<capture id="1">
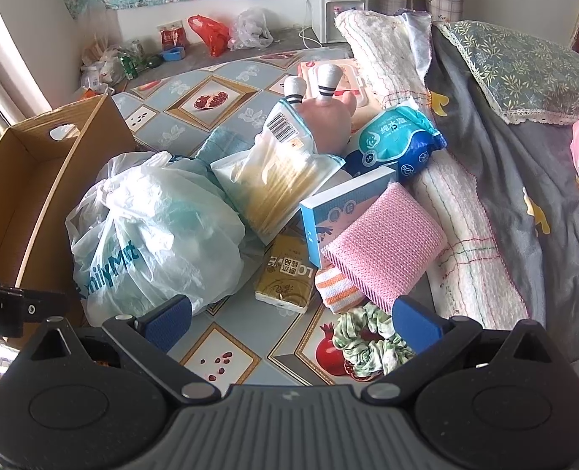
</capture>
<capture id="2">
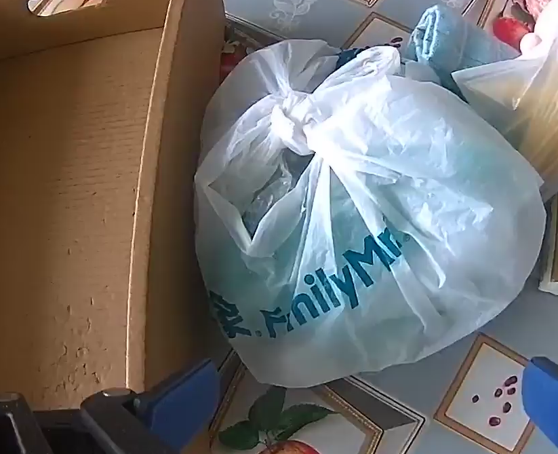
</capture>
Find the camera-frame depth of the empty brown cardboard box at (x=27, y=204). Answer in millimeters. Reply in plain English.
From the lens, the empty brown cardboard box at (x=27, y=204) is about 393 mm away.
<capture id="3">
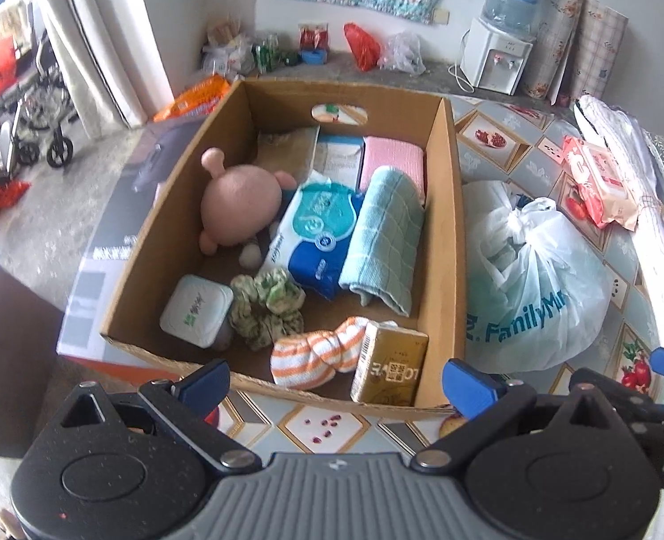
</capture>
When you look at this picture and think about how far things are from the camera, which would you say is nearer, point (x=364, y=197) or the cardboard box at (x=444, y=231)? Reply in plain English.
Of point (x=364, y=197) and the cardboard box at (x=444, y=231), the camera is closer to the cardboard box at (x=444, y=231).
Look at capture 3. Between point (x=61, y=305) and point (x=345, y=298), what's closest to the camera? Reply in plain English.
In the comparison between point (x=61, y=305) and point (x=345, y=298), the closer to the camera is point (x=345, y=298).
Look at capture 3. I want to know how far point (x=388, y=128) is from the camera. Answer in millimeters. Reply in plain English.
The range from the camera to point (x=388, y=128) is 421 mm.
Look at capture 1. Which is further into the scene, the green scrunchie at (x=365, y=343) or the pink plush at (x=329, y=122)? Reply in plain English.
Of the green scrunchie at (x=365, y=343) and the pink plush at (x=329, y=122), the one farther from the camera is the pink plush.
